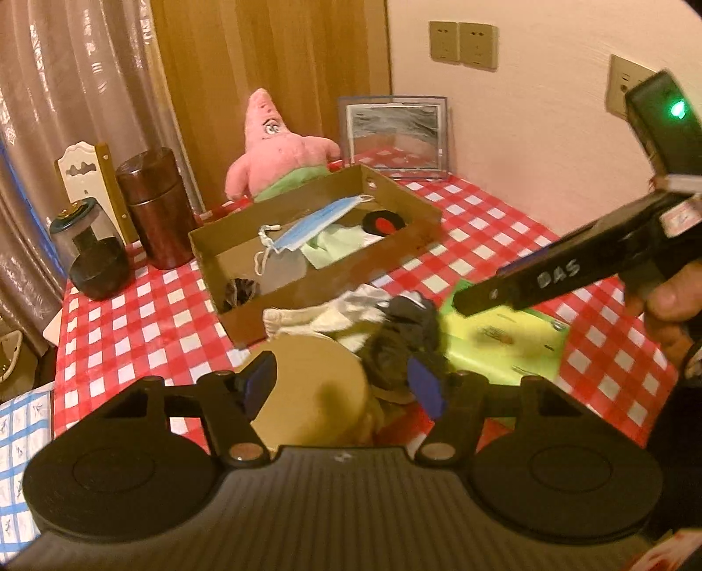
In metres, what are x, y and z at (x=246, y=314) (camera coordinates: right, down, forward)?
(-0.110, 0.040, 0.361)

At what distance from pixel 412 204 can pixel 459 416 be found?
46.4 centimetres

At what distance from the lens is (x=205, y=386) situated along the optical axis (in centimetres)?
9.0

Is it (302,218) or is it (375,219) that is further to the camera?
(302,218)

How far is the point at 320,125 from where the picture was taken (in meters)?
0.682

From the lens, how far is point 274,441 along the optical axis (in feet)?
0.582

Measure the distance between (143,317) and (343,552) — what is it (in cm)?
51.1

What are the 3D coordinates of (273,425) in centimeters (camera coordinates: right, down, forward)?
(-4.3, 9.1, 18.5)

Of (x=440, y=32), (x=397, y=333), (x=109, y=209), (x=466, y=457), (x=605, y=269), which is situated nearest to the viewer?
(x=466, y=457)

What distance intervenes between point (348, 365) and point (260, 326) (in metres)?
0.199

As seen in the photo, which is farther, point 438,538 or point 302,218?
point 302,218

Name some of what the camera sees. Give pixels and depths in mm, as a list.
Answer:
- brown cardboard box [334,280]: 411 mm
- blue face mask [320,223]: 487 mm
- jar lid [307,395]: 199 mm
- pink star plush [272,144]: 532 mm
- green tissue pack [509,347]: 256 mm
- brown canister [154,206]: 451 mm

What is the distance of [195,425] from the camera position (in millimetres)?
311

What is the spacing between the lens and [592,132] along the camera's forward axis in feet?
1.142

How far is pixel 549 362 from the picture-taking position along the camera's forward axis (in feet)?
0.780

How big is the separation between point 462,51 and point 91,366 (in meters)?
0.827

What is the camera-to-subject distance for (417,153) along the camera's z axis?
0.619 m

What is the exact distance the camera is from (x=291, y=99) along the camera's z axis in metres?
0.611
